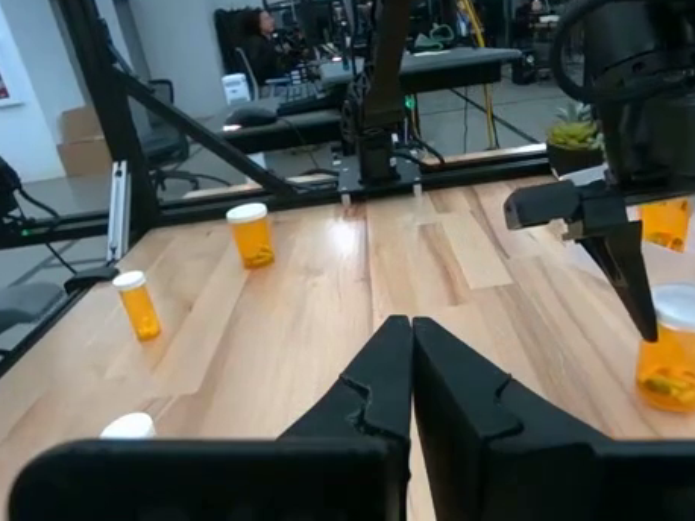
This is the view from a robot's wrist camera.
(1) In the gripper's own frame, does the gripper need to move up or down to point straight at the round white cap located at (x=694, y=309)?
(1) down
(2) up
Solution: 1
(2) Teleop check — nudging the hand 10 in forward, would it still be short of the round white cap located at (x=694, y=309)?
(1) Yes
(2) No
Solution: 2
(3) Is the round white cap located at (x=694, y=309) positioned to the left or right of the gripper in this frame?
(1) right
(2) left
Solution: 1
